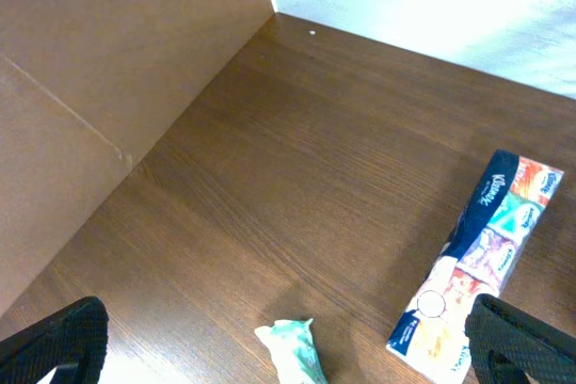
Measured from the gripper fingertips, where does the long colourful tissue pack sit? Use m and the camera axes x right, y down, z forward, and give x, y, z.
(0.245, -0.045, 0.289)

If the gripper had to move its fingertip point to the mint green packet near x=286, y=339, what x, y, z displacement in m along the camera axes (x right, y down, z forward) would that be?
(-0.015, 0.126, 0.281)

